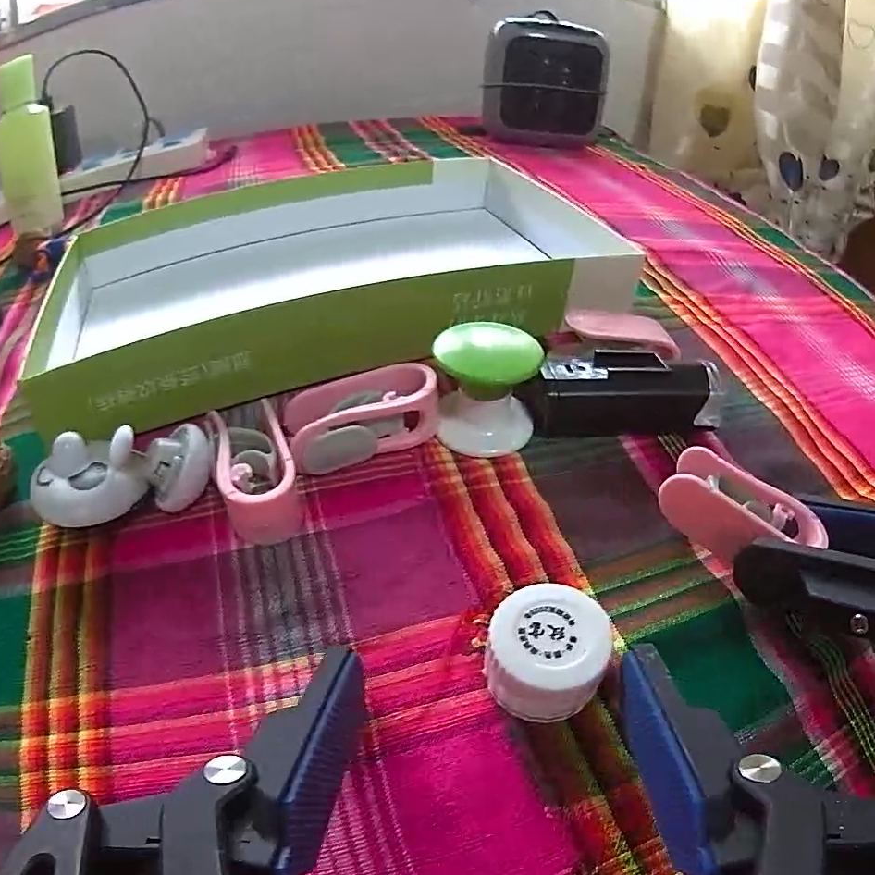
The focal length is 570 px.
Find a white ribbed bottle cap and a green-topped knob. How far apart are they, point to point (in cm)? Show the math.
White ribbed bottle cap: at (548, 660), depth ≈ 11.3 cm
Green-topped knob: at (487, 355), depth ≈ 16.2 cm
Offset across the image ≈ 7.7 cm
Depth offset = 16.2 - 11.3 = 4.9 cm
Distance = sqrt(offset across the image^2 + depth offset^2) = sqrt(7.7^2 + 4.9^2) = 9.1 cm
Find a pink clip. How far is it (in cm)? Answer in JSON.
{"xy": [722, 498], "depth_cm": 14.0}
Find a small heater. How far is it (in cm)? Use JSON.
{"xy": [545, 82], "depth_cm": 41.3}
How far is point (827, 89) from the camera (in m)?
0.454
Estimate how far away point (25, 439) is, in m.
0.164
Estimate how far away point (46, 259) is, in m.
0.245
